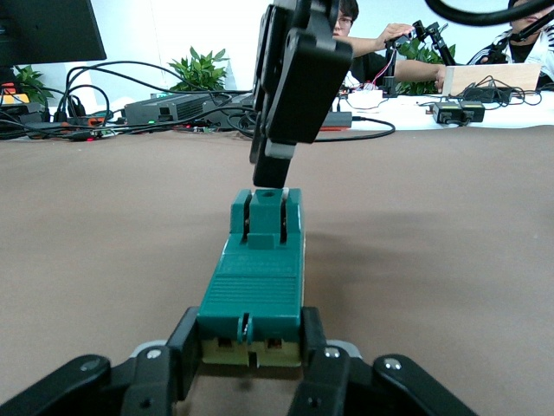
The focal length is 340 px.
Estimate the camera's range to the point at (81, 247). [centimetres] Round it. 26 centimetres
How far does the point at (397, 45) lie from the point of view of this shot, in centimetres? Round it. 114 centimetres
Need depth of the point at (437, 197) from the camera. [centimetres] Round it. 32 centimetres
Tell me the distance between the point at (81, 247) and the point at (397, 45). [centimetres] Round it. 121 centimetres
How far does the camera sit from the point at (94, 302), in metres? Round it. 0.20 metres
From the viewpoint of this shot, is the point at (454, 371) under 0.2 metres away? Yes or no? yes
